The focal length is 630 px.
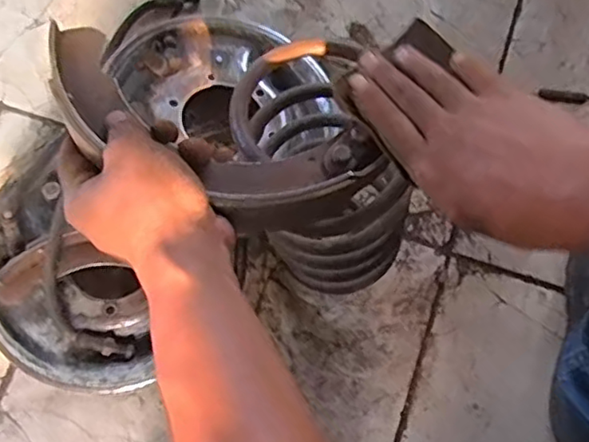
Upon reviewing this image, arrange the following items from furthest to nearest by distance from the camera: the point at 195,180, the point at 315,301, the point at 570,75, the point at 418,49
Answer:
the point at 570,75, the point at 315,301, the point at 418,49, the point at 195,180

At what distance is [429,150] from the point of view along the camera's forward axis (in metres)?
0.35

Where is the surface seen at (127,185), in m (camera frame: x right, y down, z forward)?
(-0.086, -0.018, 0.321)

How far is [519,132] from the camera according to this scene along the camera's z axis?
32.5cm

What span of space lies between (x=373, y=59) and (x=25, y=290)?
16.52 inches

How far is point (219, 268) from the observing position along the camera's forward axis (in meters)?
0.32

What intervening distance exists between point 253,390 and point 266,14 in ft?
2.00

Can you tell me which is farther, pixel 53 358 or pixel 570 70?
pixel 570 70

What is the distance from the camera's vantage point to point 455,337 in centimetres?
67.3

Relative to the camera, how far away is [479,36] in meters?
0.78

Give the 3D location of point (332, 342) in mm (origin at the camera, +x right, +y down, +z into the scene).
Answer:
(41, 130, 670)

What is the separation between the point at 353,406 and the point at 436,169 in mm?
378

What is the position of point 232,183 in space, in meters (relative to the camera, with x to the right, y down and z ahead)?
(-0.037, -0.022, 0.374)

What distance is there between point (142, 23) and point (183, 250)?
498 millimetres

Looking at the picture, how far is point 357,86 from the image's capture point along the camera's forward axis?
0.39 meters

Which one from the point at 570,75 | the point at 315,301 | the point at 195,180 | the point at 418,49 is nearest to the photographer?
the point at 195,180

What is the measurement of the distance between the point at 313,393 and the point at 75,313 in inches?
10.14

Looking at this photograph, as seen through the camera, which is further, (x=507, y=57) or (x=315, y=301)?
(x=507, y=57)

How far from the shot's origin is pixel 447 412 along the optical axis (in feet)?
2.13

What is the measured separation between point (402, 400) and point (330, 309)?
11.9cm

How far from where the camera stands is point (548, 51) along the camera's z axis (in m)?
0.77

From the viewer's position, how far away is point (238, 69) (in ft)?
2.37

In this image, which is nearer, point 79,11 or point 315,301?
point 315,301
